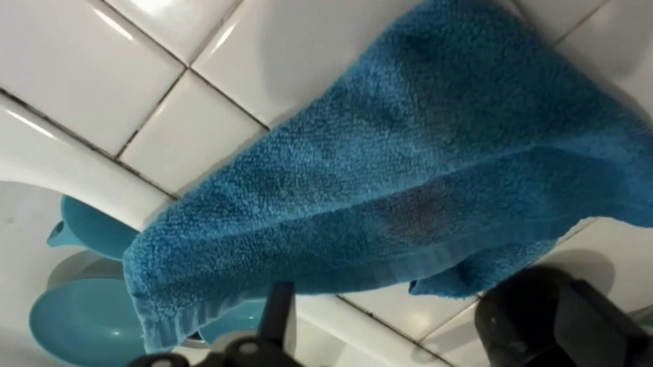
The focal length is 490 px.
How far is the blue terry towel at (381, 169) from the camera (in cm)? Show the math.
Real span ≈ 23.3 cm
Edges: (124, 262), (601, 91)
Span in pixels = √((601 − 124)² + (262 − 91)²) = 507 px
Distance = focal length × real span ÷ span in pixels = 490 × 23.3 ÷ 507 = 22.5 cm
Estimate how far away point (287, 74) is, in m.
0.208
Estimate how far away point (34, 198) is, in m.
0.433
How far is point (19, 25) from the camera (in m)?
0.183
